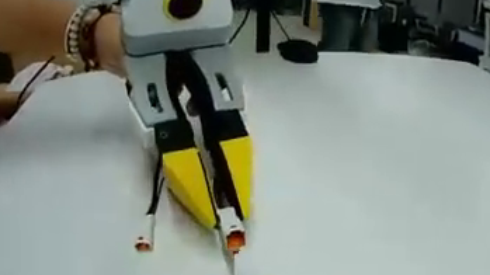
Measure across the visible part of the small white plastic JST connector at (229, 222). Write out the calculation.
Actual size ~ 2.6 cm
Edge pixels: (225, 207), (238, 252)
Size in pixels = sqrt((238 - 225)**2 + (252 - 207)**2) = 47 px
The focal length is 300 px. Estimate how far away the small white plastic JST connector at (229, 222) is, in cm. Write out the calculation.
Distance from the camera = focal length * actual size / size in pixels = 300 * 2.6 / 47 = 16.6 cm
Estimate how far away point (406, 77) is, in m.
0.49
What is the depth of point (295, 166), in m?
0.25
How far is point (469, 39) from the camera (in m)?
2.93
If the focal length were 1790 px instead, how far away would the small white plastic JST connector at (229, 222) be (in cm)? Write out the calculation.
Distance from the camera = focal length * actual size / size in pixels = 1790 * 2.6 / 47 = 99.0 cm
